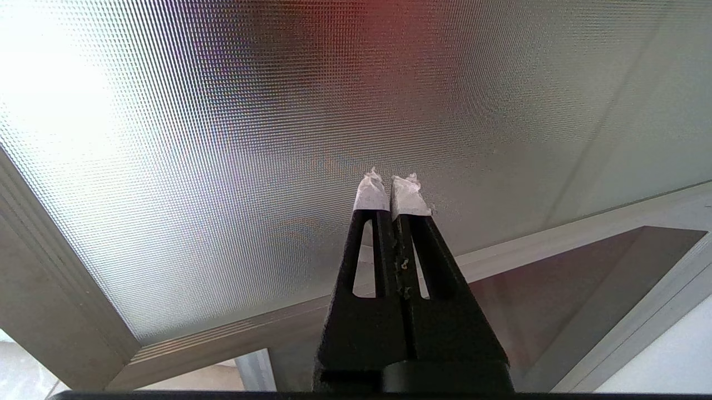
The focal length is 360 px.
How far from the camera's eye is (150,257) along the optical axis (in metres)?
0.387

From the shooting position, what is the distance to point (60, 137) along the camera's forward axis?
29.1cm

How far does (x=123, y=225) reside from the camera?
1.161ft

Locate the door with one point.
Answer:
(222,139)

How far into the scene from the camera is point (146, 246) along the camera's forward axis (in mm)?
378
